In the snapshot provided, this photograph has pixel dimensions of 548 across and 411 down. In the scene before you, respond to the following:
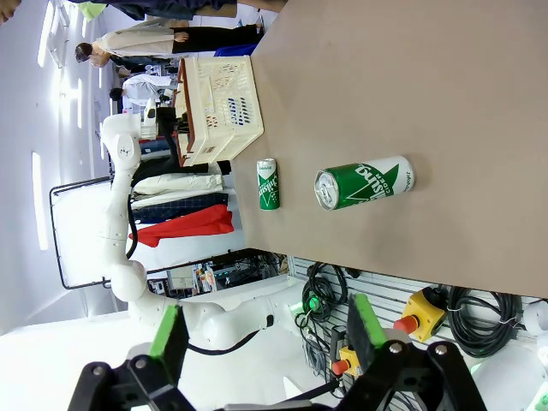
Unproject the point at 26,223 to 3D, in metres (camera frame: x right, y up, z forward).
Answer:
(-2.507, -0.108, 2.432)

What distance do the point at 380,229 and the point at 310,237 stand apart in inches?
9.94

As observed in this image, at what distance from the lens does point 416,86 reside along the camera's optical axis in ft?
1.160

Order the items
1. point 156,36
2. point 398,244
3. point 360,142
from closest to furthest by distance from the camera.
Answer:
point 398,244 → point 360,142 → point 156,36

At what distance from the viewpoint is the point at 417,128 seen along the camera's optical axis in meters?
0.370

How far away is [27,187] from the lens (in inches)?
100.76

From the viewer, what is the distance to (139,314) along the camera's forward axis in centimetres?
87.8

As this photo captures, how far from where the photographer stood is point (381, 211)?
0.475 metres

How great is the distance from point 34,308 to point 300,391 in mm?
2641

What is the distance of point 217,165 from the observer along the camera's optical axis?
222.0cm

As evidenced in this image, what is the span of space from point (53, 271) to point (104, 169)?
3506mm

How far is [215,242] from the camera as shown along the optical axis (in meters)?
2.856

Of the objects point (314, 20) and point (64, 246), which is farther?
point (64, 246)

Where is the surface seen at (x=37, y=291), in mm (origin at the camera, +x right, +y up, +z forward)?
(-2338, -776, 2354)

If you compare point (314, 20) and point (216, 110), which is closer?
point (314, 20)

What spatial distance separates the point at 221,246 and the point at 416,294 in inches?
97.01

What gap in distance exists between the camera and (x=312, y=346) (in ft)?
3.679
